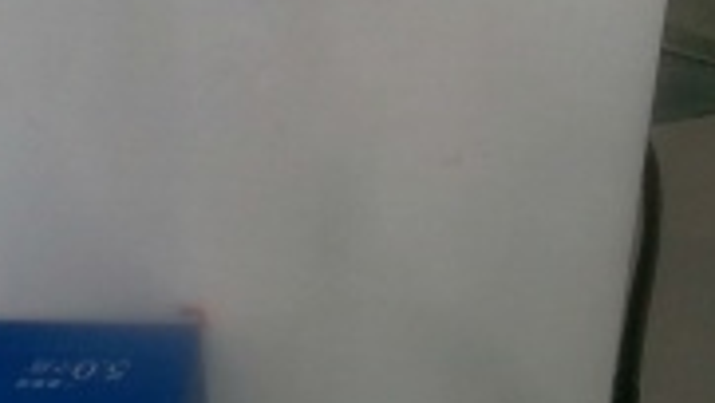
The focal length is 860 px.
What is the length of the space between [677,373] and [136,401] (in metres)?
1.013

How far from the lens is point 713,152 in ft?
3.332

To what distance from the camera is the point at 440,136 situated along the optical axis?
0.890 ft

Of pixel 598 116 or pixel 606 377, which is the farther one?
pixel 606 377

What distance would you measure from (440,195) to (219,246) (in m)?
0.074

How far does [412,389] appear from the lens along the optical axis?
31.1cm

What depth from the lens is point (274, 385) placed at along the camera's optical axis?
0.308 metres

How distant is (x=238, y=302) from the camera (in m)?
0.293

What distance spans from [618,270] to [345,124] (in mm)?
104

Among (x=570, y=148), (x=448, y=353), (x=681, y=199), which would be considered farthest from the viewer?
(x=681, y=199)

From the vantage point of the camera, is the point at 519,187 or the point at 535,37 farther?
the point at 519,187

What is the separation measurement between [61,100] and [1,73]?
2.0cm

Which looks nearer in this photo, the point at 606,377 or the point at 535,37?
the point at 535,37

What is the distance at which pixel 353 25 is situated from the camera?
0.255m

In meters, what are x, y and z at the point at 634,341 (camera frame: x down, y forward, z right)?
(0.049, 0.316, 0.096)

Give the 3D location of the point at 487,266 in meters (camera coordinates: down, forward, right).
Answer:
(0.021, 0.292, 0.042)

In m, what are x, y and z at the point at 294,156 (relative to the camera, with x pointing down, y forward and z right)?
(-0.015, 0.272, -0.021)

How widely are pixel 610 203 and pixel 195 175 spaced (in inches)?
5.25

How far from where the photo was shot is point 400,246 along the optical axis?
0.287 meters

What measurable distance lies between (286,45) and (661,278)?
0.923 metres

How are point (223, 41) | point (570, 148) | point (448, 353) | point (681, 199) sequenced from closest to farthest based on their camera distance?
point (223, 41), point (570, 148), point (448, 353), point (681, 199)

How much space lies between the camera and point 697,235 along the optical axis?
106.0 cm

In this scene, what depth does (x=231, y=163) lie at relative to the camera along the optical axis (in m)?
0.272
